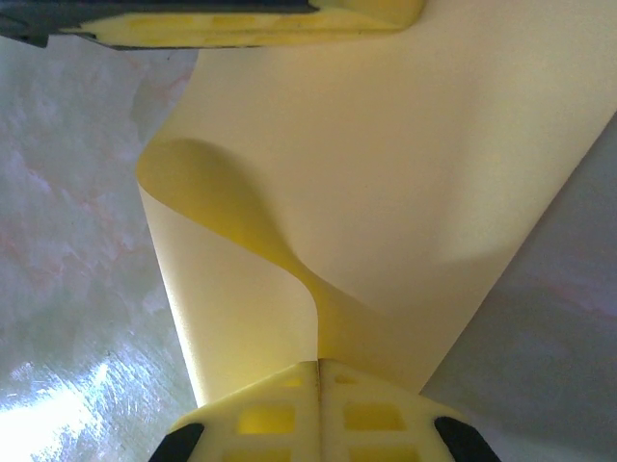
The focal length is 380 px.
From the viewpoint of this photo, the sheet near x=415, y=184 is 8.2 cm away.
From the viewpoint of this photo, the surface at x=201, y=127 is 10.9 cm away.
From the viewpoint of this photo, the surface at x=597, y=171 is 6.7 cm away.
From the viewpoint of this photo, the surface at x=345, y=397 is 7.1 cm away.
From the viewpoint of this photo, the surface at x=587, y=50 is 6.6 cm away.
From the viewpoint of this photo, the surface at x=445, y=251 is 8.1 cm away.
